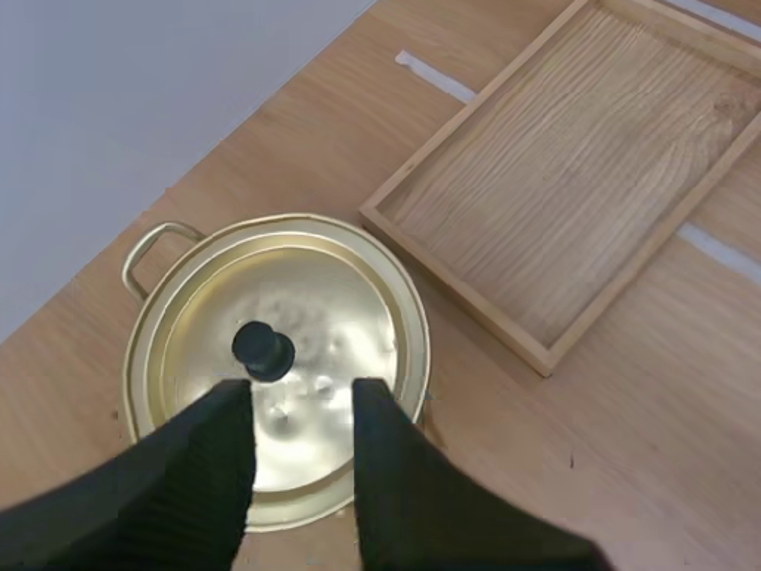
[request] With the gripper fingers opening to 8 in, is the wooden tray at x=536, y=205 too wide to fit between them? Yes or no?
[reply] no
[request] To get to the shiny gold pot at x=292, y=303 in this view, which way must the wooden tray at x=536, y=205 slide, left or right?
[reply] left
[request] From the shiny gold pot at x=292, y=303, which vertical direction in the image leads to the wooden tray at x=536, y=205? Say up or down.
[reply] up
